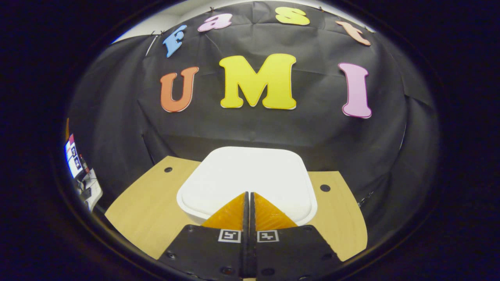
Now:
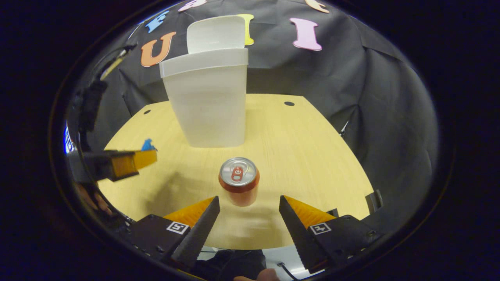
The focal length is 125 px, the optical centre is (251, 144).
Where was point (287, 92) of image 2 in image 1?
[323, 168]
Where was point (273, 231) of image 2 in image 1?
out of view
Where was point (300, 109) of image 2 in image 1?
[335, 196]
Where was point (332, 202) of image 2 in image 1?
out of view
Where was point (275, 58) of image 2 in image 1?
[320, 133]
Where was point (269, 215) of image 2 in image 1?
out of view
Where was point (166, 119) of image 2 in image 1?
hidden
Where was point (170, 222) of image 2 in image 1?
on the gripper
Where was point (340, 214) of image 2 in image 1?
out of view
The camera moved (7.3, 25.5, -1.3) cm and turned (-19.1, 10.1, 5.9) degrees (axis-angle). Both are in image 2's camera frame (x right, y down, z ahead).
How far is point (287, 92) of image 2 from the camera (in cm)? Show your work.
In image 1: (323, 168)
Lens distortion: too large to triangulate
Depth ≈ 64.7 cm
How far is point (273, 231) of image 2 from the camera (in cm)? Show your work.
In image 1: out of view, so can't triangulate
Depth ≈ 18.3 cm
